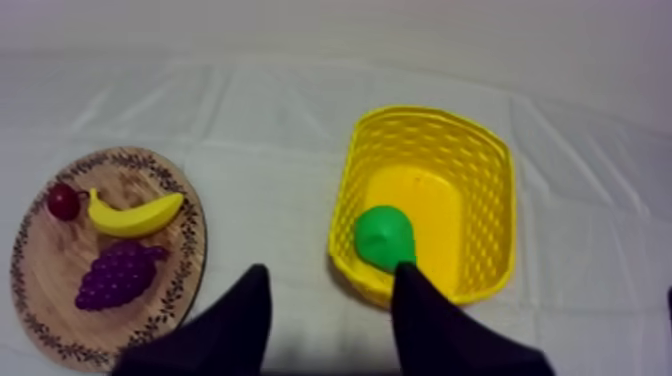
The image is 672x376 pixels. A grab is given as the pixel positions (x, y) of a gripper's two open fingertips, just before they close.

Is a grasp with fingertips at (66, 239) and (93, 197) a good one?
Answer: No

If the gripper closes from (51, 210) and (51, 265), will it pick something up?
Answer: No

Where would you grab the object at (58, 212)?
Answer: [[52, 224], [81, 186]]

